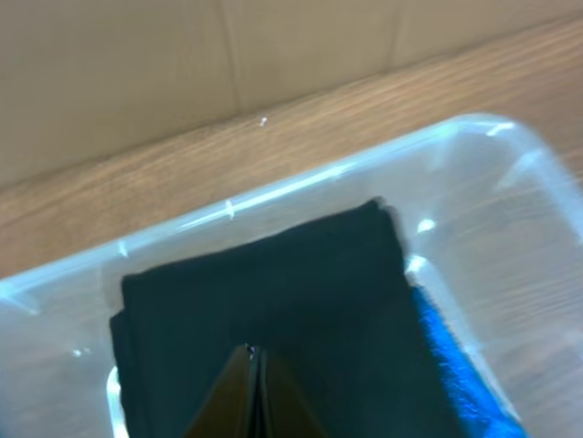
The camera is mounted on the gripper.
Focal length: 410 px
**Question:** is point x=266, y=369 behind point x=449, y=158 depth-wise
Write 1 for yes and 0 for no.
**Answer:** 0

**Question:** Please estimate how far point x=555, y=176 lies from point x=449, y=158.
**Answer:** 4.4 cm

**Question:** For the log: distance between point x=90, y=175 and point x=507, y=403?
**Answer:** 36.9 cm

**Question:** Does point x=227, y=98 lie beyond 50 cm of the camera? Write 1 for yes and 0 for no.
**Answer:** 0

